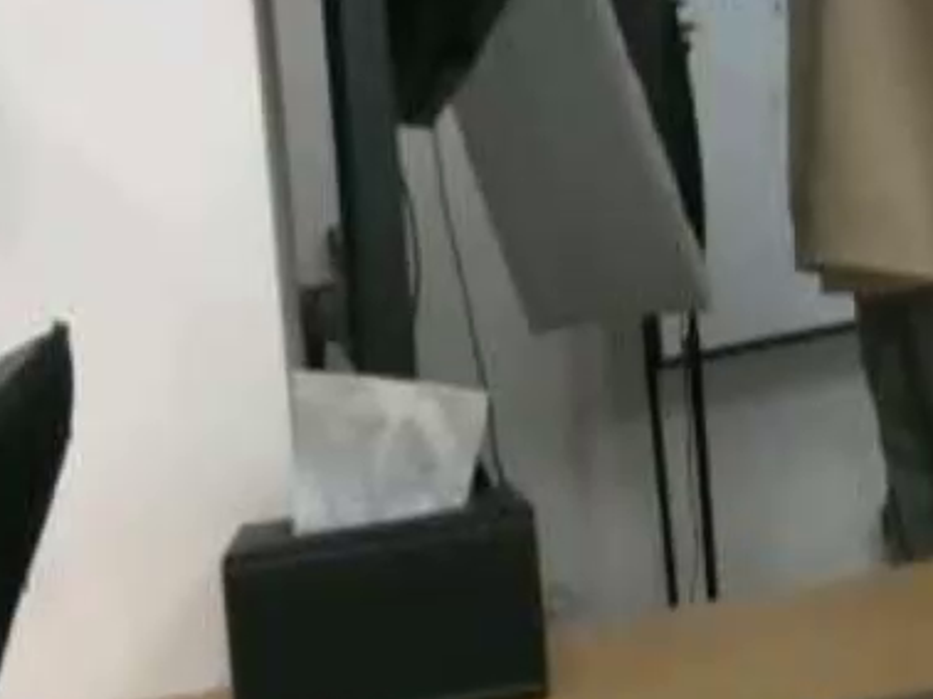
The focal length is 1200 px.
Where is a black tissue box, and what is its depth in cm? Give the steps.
Position in the image: (386, 626)
Endpoints: (231, 640), (540, 592)
Span in pixels = sqrt((540 - 231)^2 + (640 - 592)^2) = 313 px
Physical span ≈ 19.5 cm
Depth = focal length * physical span / span in pixels = 1200 * 19.5 / 313 = 74.8 cm
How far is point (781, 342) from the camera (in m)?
2.99
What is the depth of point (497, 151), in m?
2.17
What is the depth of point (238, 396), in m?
0.91
